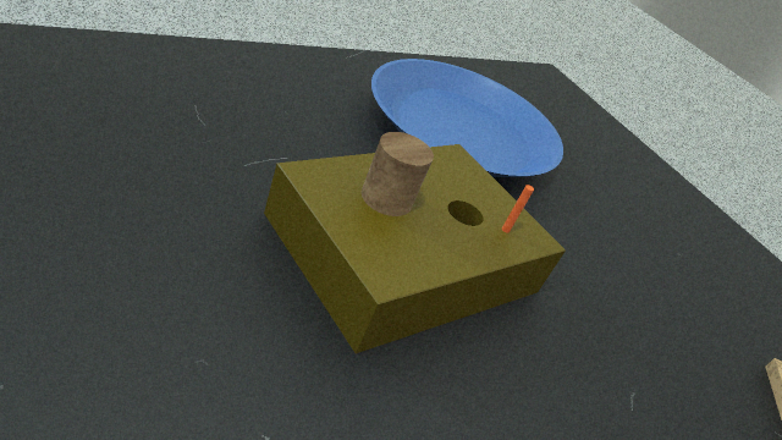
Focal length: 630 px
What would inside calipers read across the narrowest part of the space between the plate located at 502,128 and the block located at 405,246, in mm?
4 millimetres
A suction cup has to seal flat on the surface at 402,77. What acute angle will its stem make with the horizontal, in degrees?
50°
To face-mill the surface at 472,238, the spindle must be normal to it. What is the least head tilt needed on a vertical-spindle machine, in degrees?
0°
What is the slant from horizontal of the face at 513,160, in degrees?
0°
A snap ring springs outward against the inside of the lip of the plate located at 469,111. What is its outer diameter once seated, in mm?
140 millimetres
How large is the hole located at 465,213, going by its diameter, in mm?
20 millimetres
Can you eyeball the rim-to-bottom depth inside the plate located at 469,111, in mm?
14 millimetres
